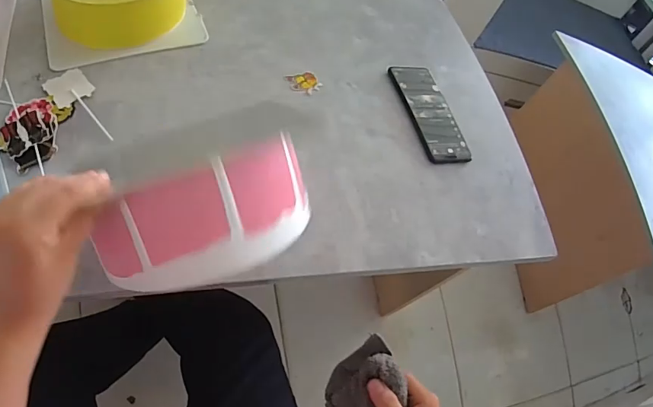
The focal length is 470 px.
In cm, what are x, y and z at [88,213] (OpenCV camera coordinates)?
(-14.1, 0.3, 25.6)

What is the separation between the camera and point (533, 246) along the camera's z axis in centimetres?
60.8

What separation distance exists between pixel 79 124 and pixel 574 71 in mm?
980

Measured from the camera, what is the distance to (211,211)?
0.973 ft

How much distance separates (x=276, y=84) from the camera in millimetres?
583

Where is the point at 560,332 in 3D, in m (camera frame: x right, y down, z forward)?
(0.700, 0.321, 1.208)

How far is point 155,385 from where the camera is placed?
31.23 inches

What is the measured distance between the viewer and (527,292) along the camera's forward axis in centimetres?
113.8

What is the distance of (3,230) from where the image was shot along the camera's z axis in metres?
0.226

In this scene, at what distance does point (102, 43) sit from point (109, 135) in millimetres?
151

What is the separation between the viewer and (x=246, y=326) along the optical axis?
611 mm

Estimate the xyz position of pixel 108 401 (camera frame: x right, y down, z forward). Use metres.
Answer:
(-0.402, 0.371, 0.755)

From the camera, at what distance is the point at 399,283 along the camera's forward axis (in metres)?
1.024

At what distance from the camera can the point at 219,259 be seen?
0.309 metres
